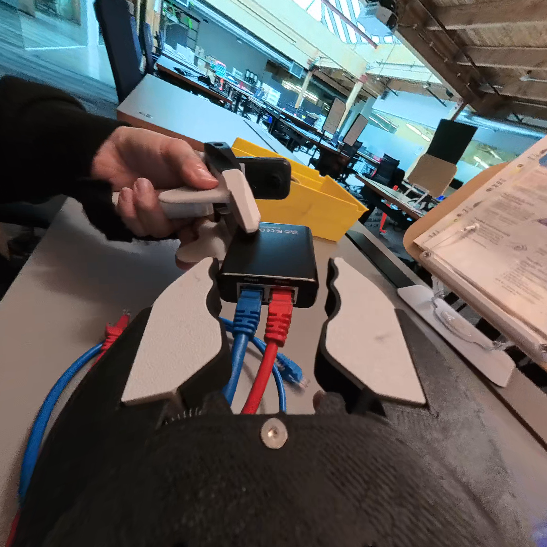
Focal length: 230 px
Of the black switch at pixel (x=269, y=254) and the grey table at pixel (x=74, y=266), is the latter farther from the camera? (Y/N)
Y.

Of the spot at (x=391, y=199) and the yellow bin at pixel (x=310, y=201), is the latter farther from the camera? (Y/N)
N.

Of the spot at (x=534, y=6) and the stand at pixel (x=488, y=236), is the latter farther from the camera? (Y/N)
N.

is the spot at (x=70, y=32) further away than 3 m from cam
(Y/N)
Y.

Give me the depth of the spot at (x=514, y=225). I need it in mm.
Approximately 371 mm.

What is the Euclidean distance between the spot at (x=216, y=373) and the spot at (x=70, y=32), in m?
Approximately 7.317 m.

